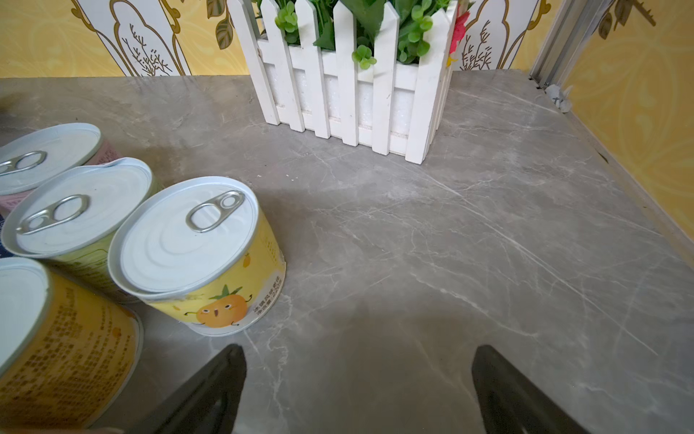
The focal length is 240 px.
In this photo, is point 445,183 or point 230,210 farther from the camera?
point 445,183

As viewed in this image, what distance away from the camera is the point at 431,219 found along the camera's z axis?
21.9cm

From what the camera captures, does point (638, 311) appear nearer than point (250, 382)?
No

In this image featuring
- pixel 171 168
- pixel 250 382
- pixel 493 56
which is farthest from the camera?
pixel 493 56

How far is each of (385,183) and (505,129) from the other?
17.7 centimetres

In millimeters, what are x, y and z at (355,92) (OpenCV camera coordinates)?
(1, -113, 234)

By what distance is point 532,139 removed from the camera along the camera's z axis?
288 mm

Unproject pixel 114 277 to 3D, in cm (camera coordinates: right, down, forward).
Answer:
(-11.8, 2.7, 12.0)

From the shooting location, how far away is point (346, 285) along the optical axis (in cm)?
18.3

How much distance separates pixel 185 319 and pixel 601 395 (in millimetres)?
246

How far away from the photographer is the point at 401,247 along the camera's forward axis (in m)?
0.20

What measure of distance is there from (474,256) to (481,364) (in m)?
0.12

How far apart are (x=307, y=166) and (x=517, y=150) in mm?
235

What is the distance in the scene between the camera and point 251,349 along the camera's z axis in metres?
0.16

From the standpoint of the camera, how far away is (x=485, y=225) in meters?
0.21

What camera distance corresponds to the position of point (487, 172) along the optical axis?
0.26m

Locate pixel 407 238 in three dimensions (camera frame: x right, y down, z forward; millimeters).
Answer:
(46, 16, 208)

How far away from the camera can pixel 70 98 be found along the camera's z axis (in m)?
0.37

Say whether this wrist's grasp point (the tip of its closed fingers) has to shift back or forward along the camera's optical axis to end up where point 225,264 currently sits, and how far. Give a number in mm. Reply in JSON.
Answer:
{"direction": "forward", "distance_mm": 32}

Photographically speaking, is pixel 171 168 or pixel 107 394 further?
pixel 171 168

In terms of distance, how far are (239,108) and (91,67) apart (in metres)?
0.33

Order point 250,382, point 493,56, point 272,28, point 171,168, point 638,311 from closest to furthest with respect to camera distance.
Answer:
point 250,382 < point 638,311 < point 272,28 < point 171,168 < point 493,56

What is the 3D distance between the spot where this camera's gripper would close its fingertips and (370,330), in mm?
72

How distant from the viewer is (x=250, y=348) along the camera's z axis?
0.16 m

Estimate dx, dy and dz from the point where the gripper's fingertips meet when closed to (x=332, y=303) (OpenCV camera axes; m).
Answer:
(-0.016, 0.006, 0.080)

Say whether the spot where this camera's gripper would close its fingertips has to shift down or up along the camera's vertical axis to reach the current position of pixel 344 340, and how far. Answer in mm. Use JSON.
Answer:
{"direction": "down", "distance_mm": 24}

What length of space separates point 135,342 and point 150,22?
464 millimetres
